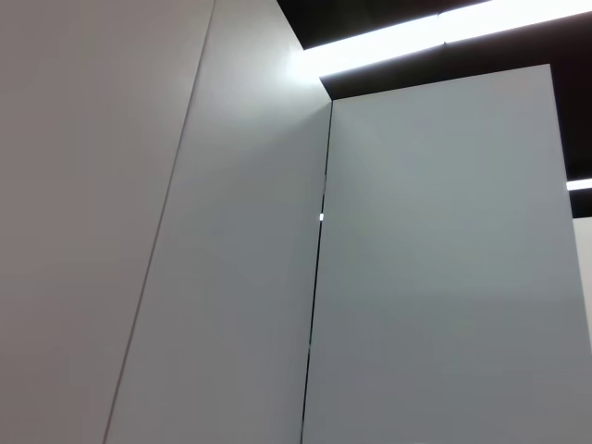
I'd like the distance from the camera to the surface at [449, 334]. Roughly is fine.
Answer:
84 cm
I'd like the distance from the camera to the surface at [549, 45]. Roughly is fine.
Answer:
299 cm
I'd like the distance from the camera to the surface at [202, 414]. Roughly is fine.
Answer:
62 cm
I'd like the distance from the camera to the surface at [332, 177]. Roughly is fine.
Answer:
109 cm
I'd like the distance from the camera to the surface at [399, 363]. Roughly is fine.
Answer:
85 cm
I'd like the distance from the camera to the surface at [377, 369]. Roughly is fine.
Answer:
86 cm
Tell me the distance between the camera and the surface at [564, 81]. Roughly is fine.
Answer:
321 cm
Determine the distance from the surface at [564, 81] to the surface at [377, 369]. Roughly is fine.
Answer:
292 cm
